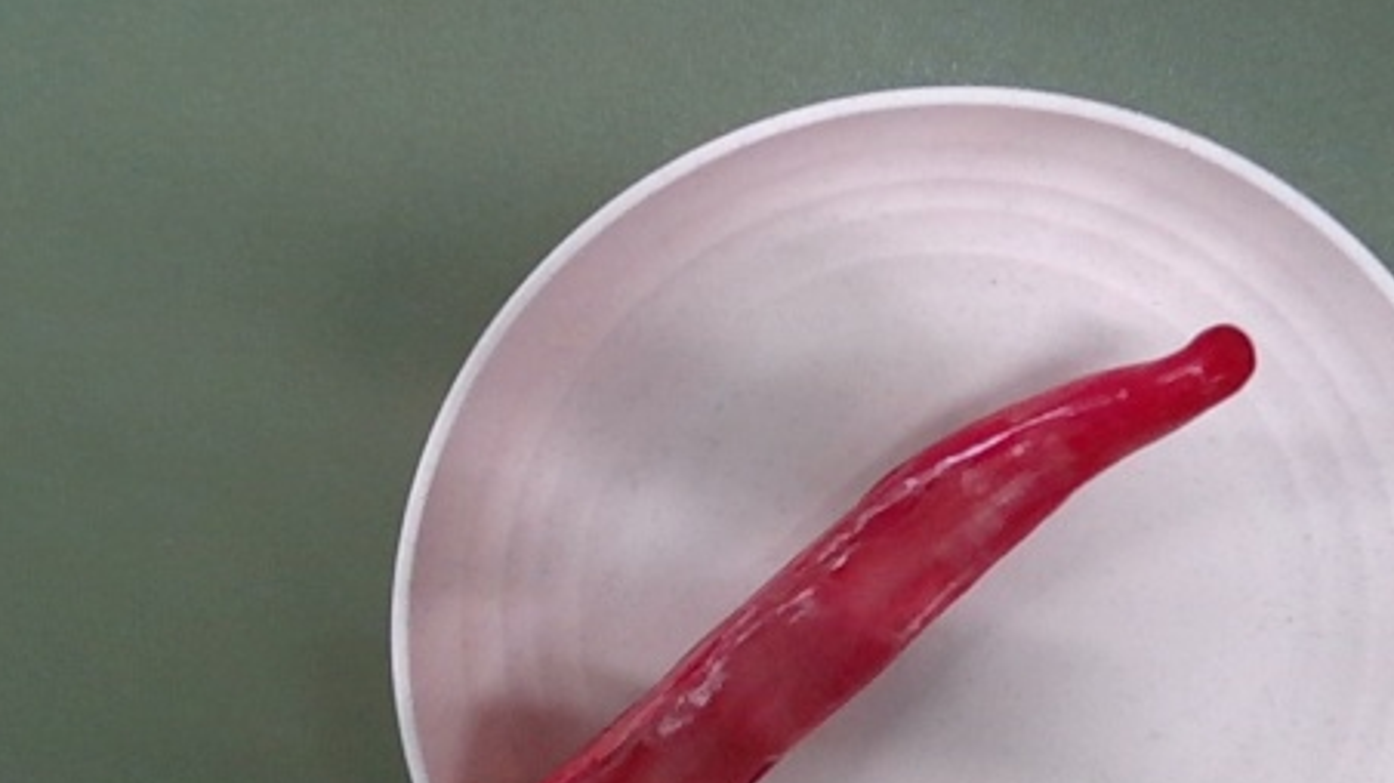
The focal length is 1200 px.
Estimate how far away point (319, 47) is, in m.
0.22
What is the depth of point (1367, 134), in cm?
21.8
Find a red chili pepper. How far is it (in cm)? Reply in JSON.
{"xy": [855, 614], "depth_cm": 20.5}
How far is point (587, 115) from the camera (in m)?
0.22
